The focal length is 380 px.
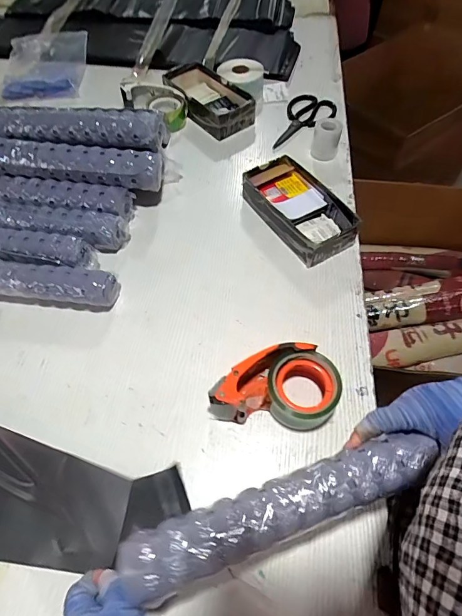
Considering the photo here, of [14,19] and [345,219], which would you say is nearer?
[345,219]

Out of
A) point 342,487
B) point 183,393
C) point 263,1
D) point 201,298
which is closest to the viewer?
point 342,487

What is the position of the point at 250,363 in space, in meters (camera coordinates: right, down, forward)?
(0.025, 0.071, 0.484)

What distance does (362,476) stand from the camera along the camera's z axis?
368mm

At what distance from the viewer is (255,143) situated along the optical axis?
0.800 meters

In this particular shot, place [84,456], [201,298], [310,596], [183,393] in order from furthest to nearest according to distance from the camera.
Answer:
[201,298]
[183,393]
[84,456]
[310,596]

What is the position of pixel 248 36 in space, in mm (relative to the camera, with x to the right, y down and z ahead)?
(47, -735, 1018)

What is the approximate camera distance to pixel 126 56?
38.01 inches

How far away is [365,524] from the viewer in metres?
0.433

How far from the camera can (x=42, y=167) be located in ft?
2.130

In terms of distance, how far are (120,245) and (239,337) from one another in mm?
267

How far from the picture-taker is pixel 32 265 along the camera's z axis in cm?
57.7

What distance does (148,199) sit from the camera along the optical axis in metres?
0.704

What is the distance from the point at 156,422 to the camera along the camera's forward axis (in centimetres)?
50.0

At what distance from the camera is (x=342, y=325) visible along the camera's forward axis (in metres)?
0.575

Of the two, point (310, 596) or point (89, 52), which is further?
point (89, 52)

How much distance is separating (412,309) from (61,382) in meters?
0.904

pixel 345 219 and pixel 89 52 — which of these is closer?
pixel 345 219

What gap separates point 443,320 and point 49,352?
3.214 ft

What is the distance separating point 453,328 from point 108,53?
3.820 ft

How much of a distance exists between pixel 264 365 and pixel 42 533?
1.075 feet

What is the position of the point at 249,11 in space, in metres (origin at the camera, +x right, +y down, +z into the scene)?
(0.057, -0.907, 1.151)

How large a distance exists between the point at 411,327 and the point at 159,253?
0.747 meters
